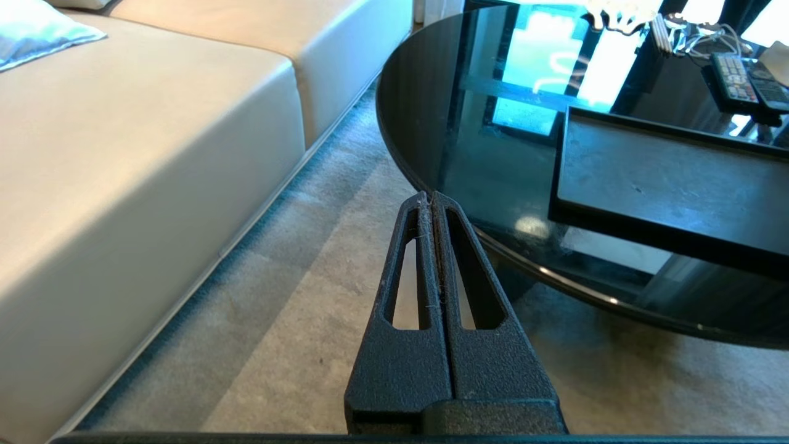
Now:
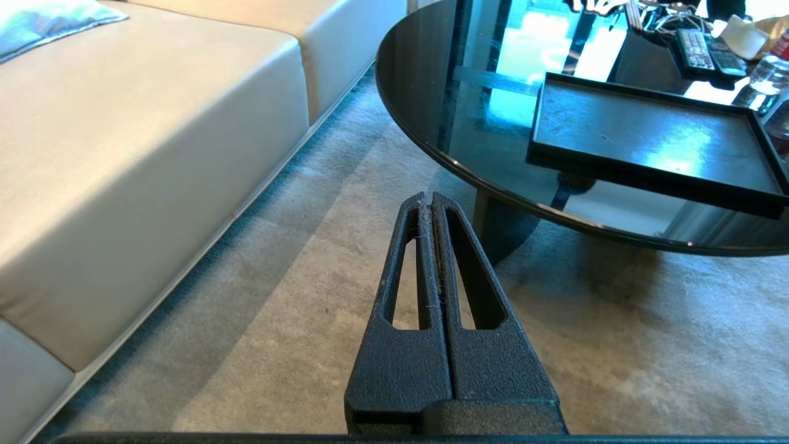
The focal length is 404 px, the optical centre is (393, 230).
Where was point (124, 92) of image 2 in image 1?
[93, 128]
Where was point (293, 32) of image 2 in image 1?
[287, 53]
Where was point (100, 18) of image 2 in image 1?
[74, 38]
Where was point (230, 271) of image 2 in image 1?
[216, 313]
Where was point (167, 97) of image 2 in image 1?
[141, 134]
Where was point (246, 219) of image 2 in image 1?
[237, 252]
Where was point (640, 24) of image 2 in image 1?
[669, 46]
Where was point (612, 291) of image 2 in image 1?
[634, 340]
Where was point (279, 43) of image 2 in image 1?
[272, 65]
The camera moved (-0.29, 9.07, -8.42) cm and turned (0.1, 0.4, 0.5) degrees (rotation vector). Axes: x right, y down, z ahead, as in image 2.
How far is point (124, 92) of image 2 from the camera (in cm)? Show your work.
Same point in image 1: (93, 128)
Lens distortion: small
With the camera's turn undone = (93, 128) rotated by (-0.1, -0.4, -0.5) degrees = (88, 131)
Disparity in y = 131 − 92 = 39 px
Pixels from centre = 131 − 230 = -99 px
Depth = (focal length × move down − pixels from centre × move ahead) / disparity = (404 × 9.07 − (-99) × (-8.42)) / 39 = (3664.28 − 833.58) / 39 = 2830.7 / 39 = 72.6 cm
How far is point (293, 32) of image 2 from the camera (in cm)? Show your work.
Same point in image 1: (287, 53)
Lens distortion: small
With the camera's turn undone = (287, 53) rotated by (-0.1, -0.4, -0.5) degrees = (283, 54)
Disparity in y = 54 − 32 = 22 px
Pixels from centre = 54 − 230 = -176 px
Depth = (focal length × move down − pixels from centre × move ahead) / disparity = (404 × 9.07 − (-176) × (-8.42)) / 22 = (3664.28 − 1481.92) / 22 = 2182.36 / 22 = 99.2 cm
